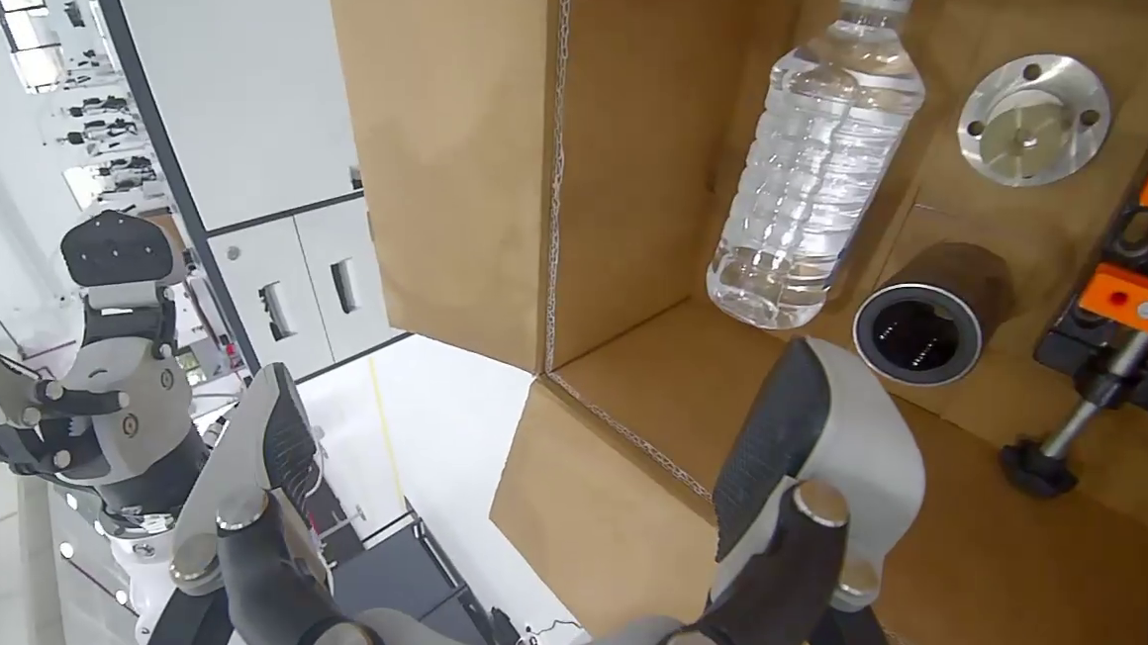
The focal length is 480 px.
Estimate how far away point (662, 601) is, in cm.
24.9
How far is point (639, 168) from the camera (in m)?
0.282
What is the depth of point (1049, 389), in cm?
22.8
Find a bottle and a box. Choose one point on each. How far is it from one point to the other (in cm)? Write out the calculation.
Bottle: at (841, 101), depth ≈ 22.1 cm
Box: at (555, 83), depth ≈ 22.1 cm
Difference across the image ≈ 13.7 cm
Depth difference = 22.1 - 22.1 = 0.0 cm
Straight-line distance = sqrt(difference across the image^2 + depth difference^2) = sqrt(13.7^2 + 0.0^2) = 13.7 cm
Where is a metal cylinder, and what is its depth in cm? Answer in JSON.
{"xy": [924, 326], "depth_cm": 22.1}
